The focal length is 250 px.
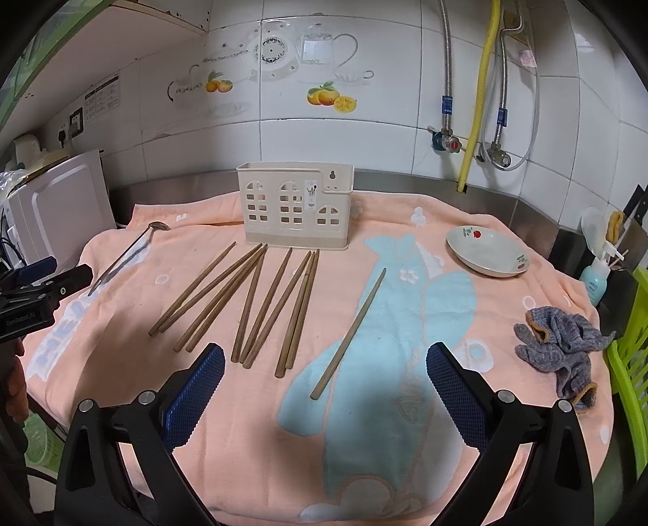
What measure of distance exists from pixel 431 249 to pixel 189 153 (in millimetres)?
578

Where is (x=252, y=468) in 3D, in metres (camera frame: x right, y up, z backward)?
(-0.058, -0.161, -0.155)

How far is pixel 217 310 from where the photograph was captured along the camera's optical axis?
0.988ft

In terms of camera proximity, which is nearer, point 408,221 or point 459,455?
point 459,455

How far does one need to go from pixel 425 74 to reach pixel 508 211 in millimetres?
388

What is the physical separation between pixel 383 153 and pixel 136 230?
1.867 ft

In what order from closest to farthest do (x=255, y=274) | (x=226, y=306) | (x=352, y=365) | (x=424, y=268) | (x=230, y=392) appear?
(x=230, y=392) < (x=352, y=365) < (x=226, y=306) < (x=255, y=274) < (x=424, y=268)

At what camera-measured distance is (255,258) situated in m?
0.405

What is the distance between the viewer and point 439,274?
0.389 meters

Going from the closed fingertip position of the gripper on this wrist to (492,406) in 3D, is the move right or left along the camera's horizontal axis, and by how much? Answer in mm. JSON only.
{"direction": "right", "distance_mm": 54}

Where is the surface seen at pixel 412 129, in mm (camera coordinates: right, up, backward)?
(187, 307, -436)

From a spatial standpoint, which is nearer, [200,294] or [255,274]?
[200,294]

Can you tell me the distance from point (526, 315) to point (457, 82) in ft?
1.574

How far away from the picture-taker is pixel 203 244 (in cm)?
44.3

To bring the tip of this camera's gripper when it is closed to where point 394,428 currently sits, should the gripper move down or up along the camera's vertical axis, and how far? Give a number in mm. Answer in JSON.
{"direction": "down", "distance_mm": 102}

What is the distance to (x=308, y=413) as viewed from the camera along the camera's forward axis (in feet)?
0.665

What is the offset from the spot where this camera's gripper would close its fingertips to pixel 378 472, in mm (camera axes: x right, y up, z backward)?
(44, -126, -26)

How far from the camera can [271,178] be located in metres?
0.369

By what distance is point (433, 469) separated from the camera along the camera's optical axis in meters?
0.150

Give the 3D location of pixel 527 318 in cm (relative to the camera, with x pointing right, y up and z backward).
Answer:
(31.6, -6.7, -28.6)

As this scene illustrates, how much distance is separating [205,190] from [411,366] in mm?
534

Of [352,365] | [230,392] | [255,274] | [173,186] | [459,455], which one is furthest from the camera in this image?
[173,186]

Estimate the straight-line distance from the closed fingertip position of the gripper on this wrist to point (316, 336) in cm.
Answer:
15.6

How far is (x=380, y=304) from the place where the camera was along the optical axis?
328mm

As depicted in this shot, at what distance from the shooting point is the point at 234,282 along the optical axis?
1.126ft

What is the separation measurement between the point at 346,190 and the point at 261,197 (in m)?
0.146

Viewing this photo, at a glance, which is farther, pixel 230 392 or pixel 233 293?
pixel 233 293
